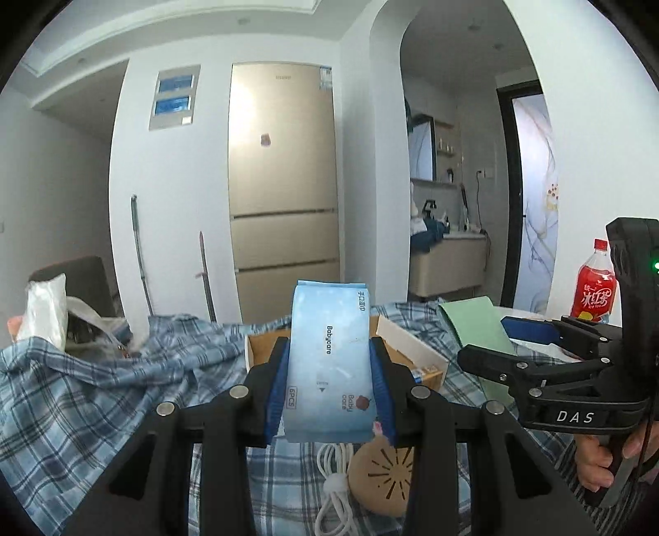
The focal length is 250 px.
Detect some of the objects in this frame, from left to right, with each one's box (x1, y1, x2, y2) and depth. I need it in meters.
- beige refrigerator: [229, 63, 340, 323], 1.113 m
- cardboard box: [245, 316, 449, 391], 0.262 m
- white coiled cable: [314, 444, 357, 536], 0.148 m
- round wooden object: [348, 435, 414, 517], 0.155 m
- bathroom mirror: [408, 114, 437, 181], 1.947 m

